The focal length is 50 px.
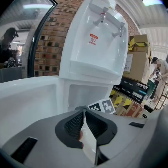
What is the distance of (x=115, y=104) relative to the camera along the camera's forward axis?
0.38 m

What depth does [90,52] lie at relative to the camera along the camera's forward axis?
166mm

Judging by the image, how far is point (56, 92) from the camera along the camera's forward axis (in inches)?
6.06

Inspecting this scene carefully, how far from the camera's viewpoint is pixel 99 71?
15.7cm

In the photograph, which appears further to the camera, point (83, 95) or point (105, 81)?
point (83, 95)

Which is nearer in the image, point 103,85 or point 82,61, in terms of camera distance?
point 82,61

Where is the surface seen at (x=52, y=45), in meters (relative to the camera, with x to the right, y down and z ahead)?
(-0.289, -0.341, 0.330)

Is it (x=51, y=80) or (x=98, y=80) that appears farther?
(x=98, y=80)

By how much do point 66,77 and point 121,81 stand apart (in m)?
0.48

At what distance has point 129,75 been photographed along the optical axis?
30.3cm

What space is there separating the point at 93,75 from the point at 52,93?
144 millimetres

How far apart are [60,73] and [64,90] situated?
0.240 ft

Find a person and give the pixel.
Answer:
(164, 69)

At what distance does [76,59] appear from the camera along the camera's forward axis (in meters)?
0.15

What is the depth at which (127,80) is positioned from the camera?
0.34 m

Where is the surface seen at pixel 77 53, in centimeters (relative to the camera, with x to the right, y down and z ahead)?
(-2.1, -10.3, 14.8)

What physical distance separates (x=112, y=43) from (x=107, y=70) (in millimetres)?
163

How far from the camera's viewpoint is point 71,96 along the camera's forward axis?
23.4 centimetres
